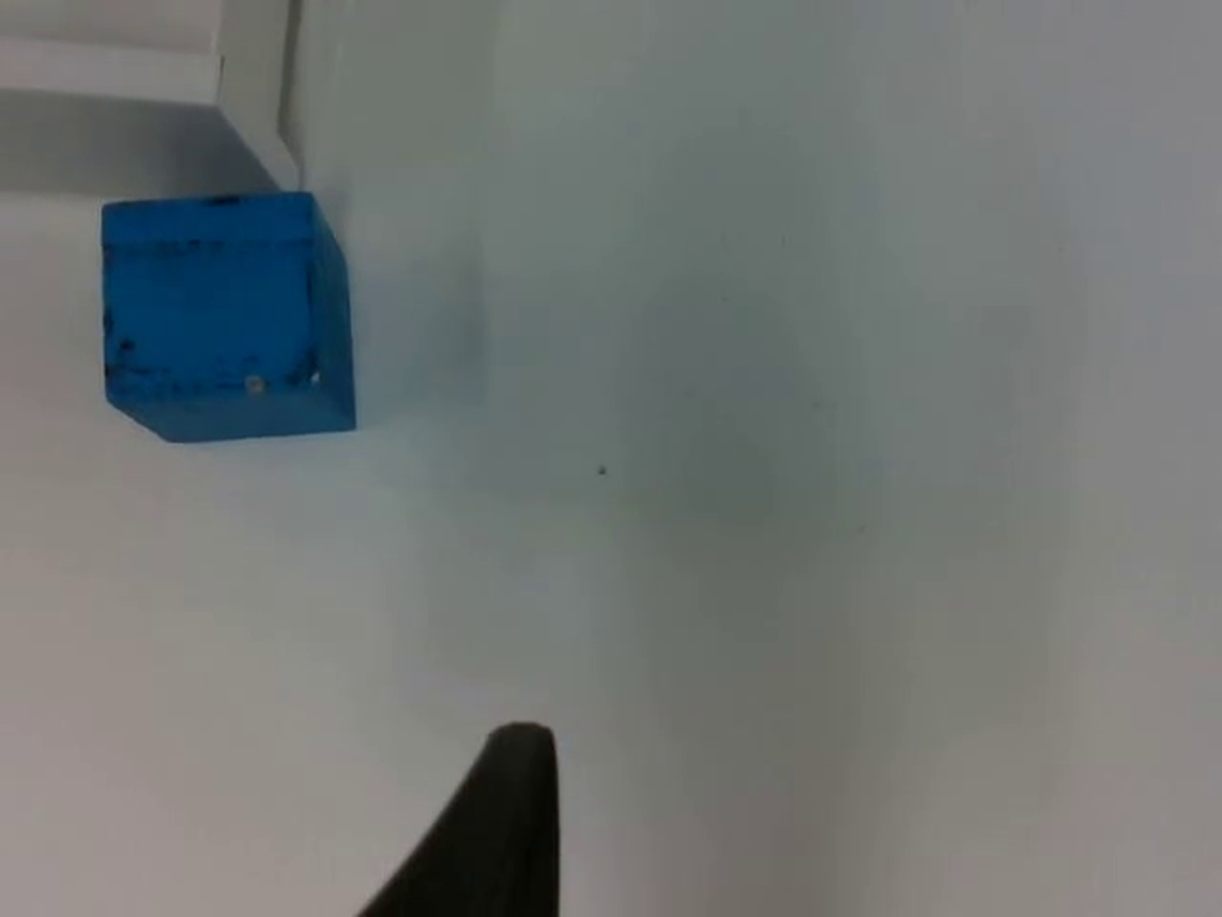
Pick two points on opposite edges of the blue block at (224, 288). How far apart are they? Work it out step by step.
Actual size ≈ 6.3 cm
Edges: (220, 198), (232, 438)
Size in pixels = sqrt((232 - 220)^2 + (438 - 198)^2) = 240 px
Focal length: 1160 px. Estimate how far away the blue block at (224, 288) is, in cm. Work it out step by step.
Distance from the camera = focal length * actual size / size in pixels = 1160 * 6.3 / 240 = 30.4 cm
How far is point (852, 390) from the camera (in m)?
0.334
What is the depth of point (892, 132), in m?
0.348
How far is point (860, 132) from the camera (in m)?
0.347
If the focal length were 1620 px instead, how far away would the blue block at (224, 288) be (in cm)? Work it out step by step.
Distance from the camera = focal length * actual size / size in pixels = 1620 * 6.3 / 240 = 42.5 cm
